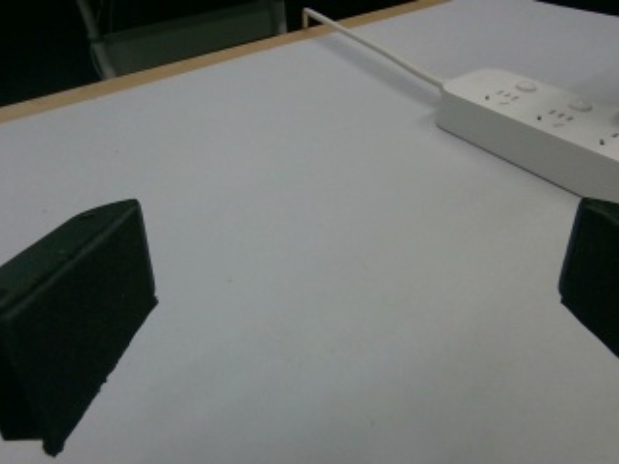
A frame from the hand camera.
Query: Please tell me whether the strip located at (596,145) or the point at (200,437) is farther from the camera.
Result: The strip located at (596,145) is further away.
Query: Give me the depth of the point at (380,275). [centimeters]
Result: Roughly 22.0 centimeters.
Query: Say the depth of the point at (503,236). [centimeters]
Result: Somewhere near 23.6 centimeters.
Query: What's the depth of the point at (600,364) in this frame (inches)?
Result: About 6.7 inches.
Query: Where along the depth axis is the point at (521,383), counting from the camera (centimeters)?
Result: I'd estimate 16.8 centimeters.
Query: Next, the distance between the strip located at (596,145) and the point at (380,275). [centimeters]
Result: Somewhere around 15.8 centimeters.
